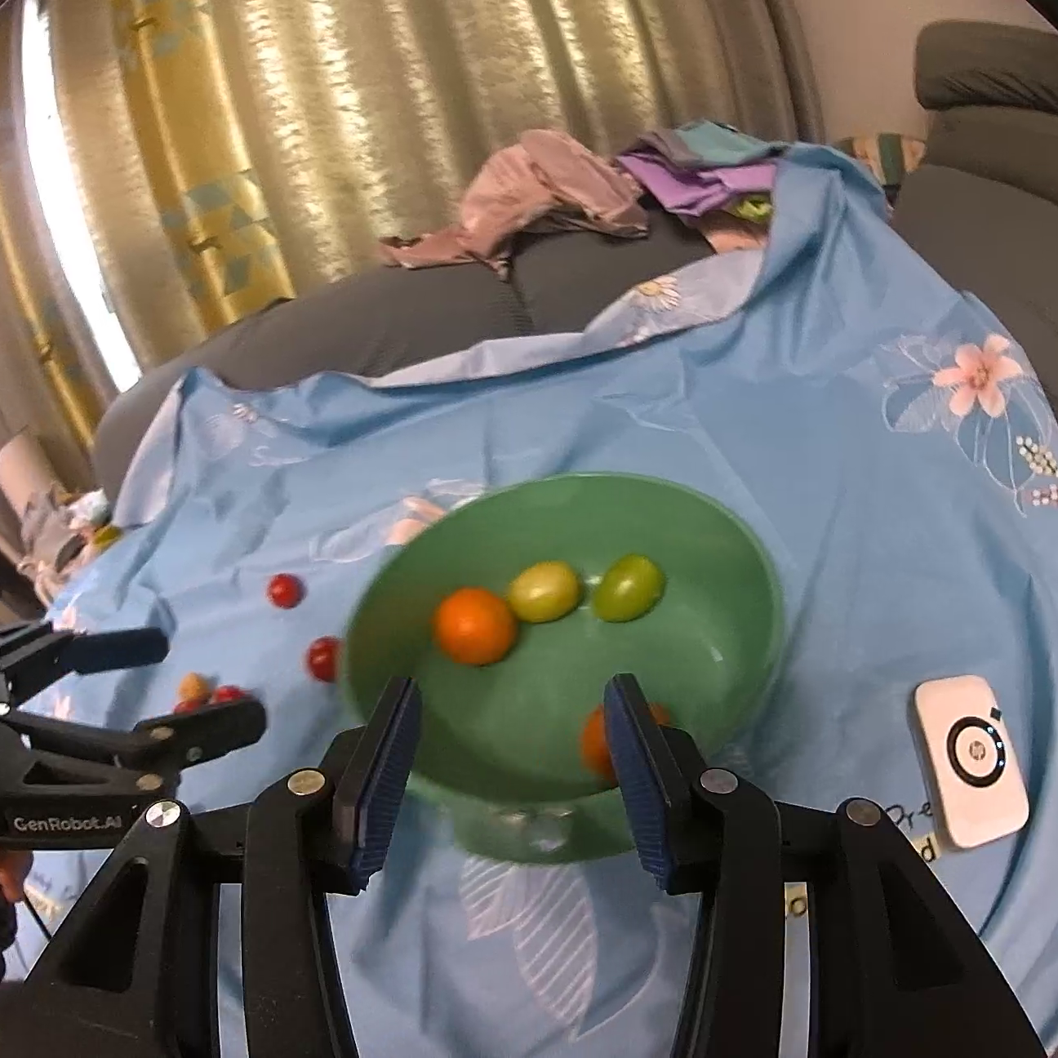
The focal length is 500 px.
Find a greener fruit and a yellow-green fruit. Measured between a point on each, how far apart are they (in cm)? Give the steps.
Greener fruit: pixel (630, 588), depth ≈ 28.4 cm
Yellow-green fruit: pixel (544, 592), depth ≈ 29.9 cm
Difference in the image plane ≈ 4.9 cm
Depth difference = 29.9 - 28.4 = 1.5 cm
Distance = √(difference in the image plane² + depth difference²) = √(4.9² + 1.5²) = 5.1 cm
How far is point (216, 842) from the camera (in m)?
0.062
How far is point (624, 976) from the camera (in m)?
0.147
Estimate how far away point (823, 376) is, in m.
0.475
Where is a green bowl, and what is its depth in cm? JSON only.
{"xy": [753, 569], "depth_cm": 21.2}
